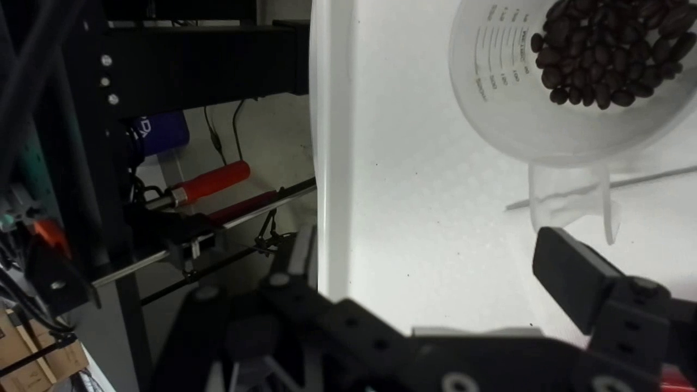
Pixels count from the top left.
which nearer the white tray at x=337, y=164 or the point at x=286, y=138 ... white tray at x=337, y=164
which nearer the point at x=581, y=255 or the point at x=315, y=83 ... point at x=581, y=255
which nearer the point at x=400, y=201 or the point at x=566, y=328 ... point at x=566, y=328
which nearer the point at x=427, y=210 or the point at x=532, y=355 ... point at x=532, y=355
